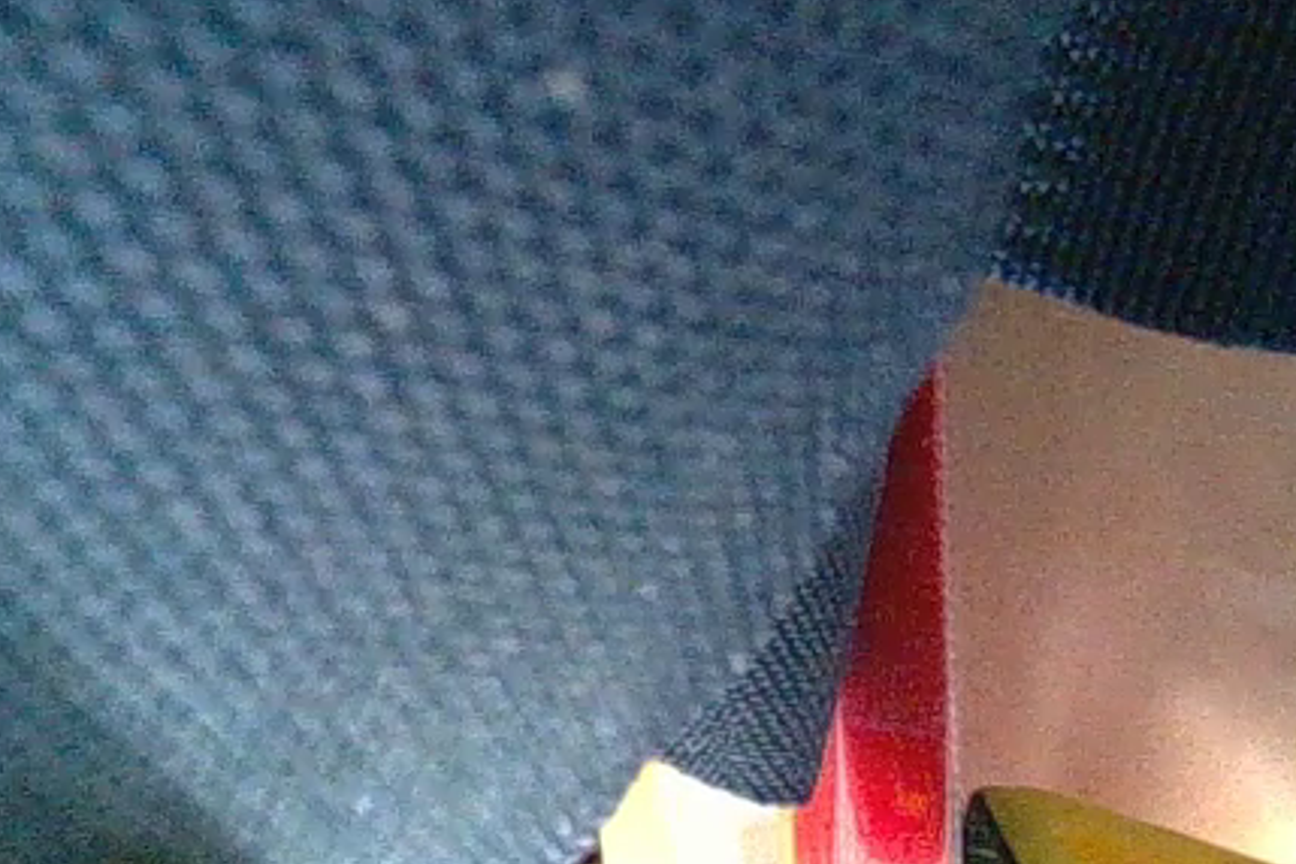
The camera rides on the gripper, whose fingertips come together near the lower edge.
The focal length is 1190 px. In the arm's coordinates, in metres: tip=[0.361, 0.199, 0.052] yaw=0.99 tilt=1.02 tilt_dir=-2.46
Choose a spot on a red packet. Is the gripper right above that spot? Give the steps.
Red packet: pixel (892, 823)
Spot straight below the gripper: (940, 791)
Gap right in the image ≈ -0.004 m
Gap up in the image ≈ -0.004 m
Image right, in the arm's axes = (cos(yaw), sin(yaw)) = (cos(0.99), sin(0.99)) = (0.549, 0.836)
Image up, in the arm's axes = (-sin(yaw), cos(yaw)) = (-0.836, 0.549)
Move = gap right × image right + gap up × image up = -0.004 × (0.549, 0.836) + (-0.004) × (-0.836, 0.549) = (0.001, -0.006) m
Goal = tip + move = (0.361, 0.199) + (0.001, -0.006) = (0.362, 0.193) m
Length of the move = √(0.001² + (-0.006)²) = 0.006 m
Lined up (within 0.02 m)? 0.006 < 0.02, so yes
